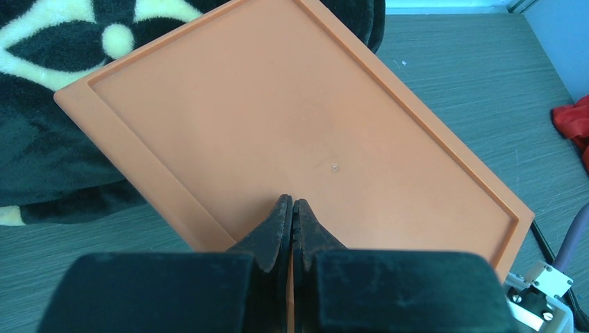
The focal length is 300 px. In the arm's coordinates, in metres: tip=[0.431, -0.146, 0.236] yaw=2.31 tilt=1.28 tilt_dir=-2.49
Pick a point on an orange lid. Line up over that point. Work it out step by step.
Orange lid: pixel (252, 110)
Spot straight below the gripper: (287, 206)
Error right in the picture ≈ -0.022 m
Error up in the picture ≈ 0.052 m
Picture right, in the arm's axes = (cos(yaw), sin(yaw)) = (cos(2.31), sin(2.31)) = (-0.674, 0.739)
Picture up, in the arm's axes = (-sin(yaw), cos(yaw)) = (-0.739, -0.674)
Move = error right × picture right + error up × picture up = -0.022 × (-0.674, 0.739) + 0.052 × (-0.739, -0.674) = (-0.024, -0.051) m
New position = tip + move = (0.431, -0.146) + (-0.024, -0.051) = (0.407, -0.197) m
Length of the move = √((-0.024)² + (-0.051)²) = 0.056 m
Lined up before moving (within 0.02 m)? 0.056 ≥ 0.02, so no
